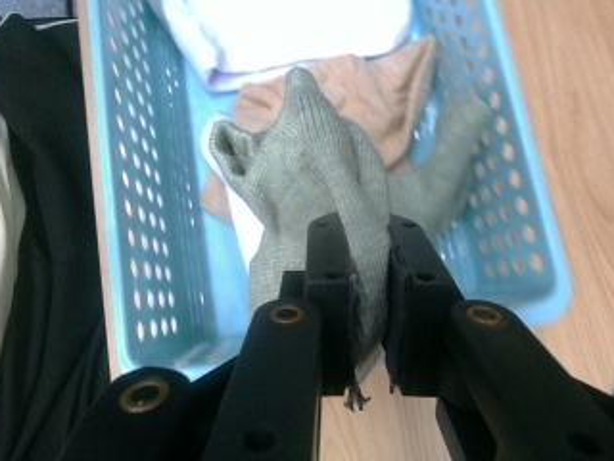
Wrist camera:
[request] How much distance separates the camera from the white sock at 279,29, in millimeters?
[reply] 285 millimeters
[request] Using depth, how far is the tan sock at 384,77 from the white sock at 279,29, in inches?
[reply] 3.1 inches
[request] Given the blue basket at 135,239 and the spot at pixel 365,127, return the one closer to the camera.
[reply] the blue basket at 135,239
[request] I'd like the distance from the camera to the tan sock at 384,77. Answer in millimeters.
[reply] 284 millimeters
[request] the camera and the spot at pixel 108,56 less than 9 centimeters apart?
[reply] no
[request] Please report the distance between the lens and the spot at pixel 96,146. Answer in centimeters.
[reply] 20.1 centimeters
